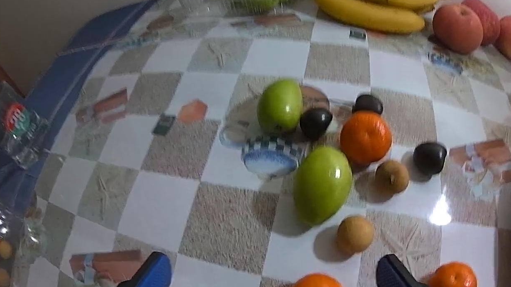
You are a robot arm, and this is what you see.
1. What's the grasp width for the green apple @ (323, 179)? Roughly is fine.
4 cm
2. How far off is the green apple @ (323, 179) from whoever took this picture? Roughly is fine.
16 cm
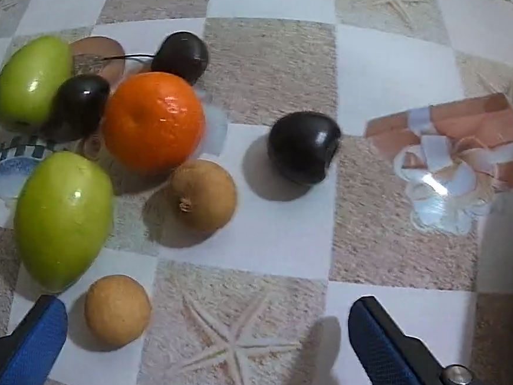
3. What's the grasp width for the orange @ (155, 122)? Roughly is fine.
4 cm
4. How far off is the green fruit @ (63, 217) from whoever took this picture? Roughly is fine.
12 cm
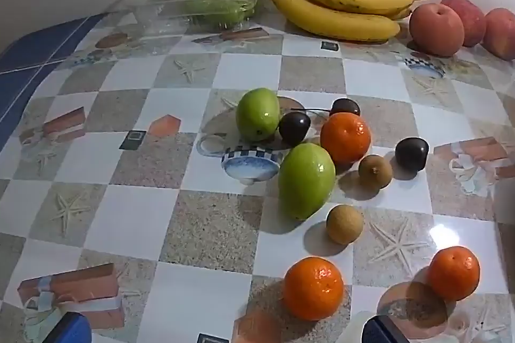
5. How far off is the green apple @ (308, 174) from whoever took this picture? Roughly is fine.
21 cm
